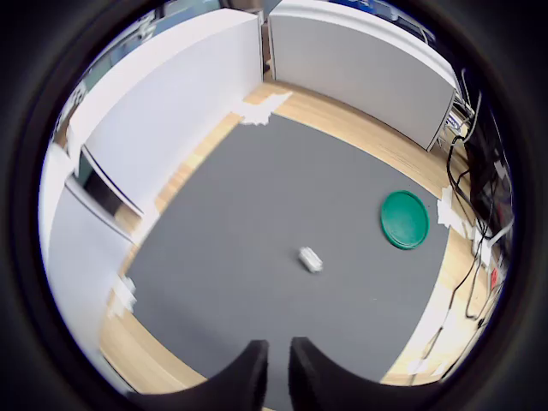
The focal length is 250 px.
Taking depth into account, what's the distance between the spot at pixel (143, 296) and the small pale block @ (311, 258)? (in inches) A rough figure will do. approx. 9 in
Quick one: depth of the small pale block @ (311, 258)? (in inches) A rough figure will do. approx. 10 in
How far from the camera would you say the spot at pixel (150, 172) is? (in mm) approx. 280 mm
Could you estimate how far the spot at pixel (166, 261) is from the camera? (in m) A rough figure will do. approx. 0.28 m
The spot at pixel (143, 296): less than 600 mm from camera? yes
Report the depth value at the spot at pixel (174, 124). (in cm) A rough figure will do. approx. 28 cm
